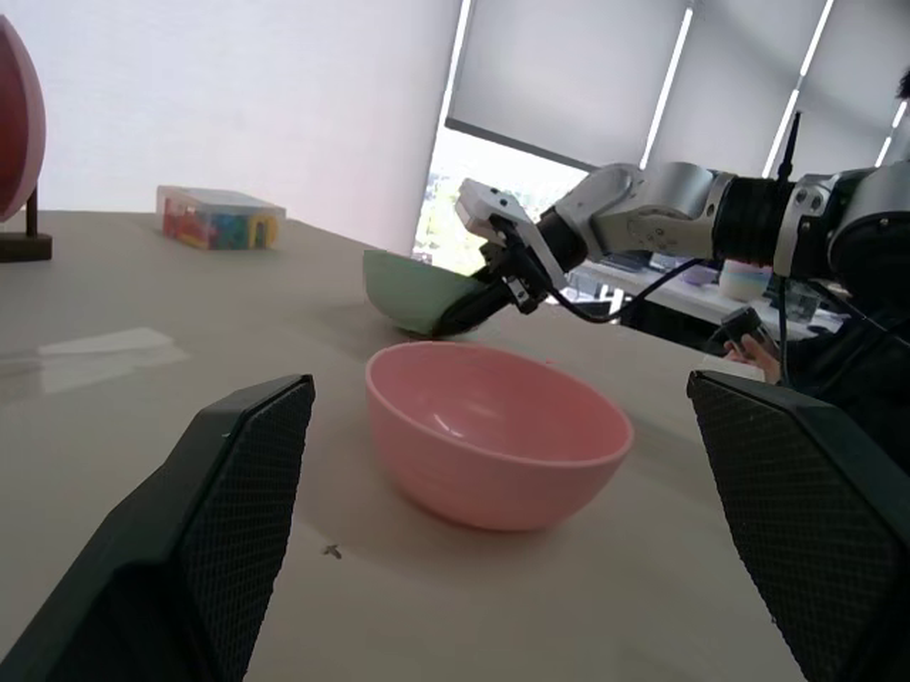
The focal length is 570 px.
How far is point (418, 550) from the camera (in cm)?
23.7
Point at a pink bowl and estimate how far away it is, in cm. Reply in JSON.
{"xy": [491, 435], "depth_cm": 33.6}
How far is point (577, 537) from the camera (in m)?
0.27
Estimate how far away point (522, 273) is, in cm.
44.5
